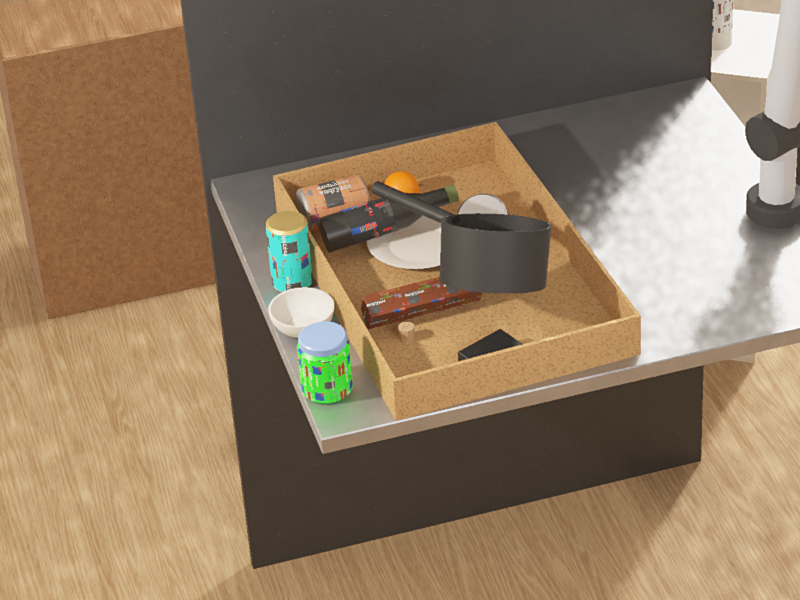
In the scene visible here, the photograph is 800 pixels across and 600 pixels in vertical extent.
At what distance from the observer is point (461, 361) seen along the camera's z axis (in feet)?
11.664

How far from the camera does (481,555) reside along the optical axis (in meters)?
4.661

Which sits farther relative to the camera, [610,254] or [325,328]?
[610,254]

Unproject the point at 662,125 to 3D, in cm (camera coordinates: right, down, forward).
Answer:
(46.0, -30.6, 418.0)

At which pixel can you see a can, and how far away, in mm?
[289,251], 3788 mm

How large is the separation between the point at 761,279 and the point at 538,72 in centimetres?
63.0

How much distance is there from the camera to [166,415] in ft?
16.611

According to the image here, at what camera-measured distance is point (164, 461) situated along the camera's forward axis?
4942 mm

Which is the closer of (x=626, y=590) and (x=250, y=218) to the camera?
(x=250, y=218)

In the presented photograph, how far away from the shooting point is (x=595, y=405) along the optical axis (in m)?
4.680

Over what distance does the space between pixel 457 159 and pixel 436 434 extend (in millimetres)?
718

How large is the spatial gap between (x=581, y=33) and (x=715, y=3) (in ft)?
2.044

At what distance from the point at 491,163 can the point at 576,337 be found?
1.954 feet

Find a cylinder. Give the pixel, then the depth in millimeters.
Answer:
(406, 332), 3701 millimeters

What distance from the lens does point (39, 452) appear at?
16.364 feet

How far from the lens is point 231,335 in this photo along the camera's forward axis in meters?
4.326

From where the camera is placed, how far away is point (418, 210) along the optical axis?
375.7 centimetres

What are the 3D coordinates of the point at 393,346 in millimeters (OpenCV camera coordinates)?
(-10, 72, 3711)

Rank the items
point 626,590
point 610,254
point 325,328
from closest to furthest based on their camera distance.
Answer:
point 325,328 < point 610,254 < point 626,590
